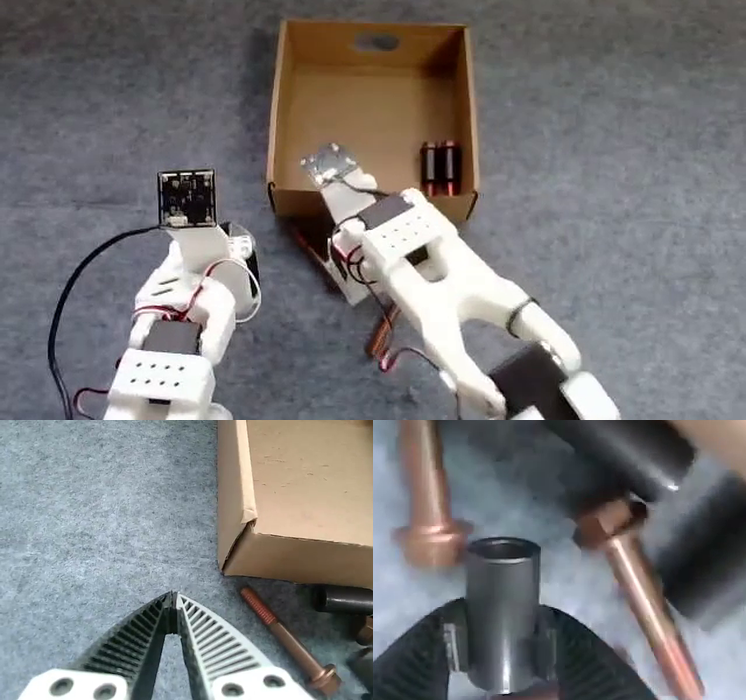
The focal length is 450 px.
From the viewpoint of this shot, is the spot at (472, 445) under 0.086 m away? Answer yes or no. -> No.
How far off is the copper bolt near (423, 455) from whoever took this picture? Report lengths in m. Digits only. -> 0.118
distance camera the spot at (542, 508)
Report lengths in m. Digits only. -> 0.129
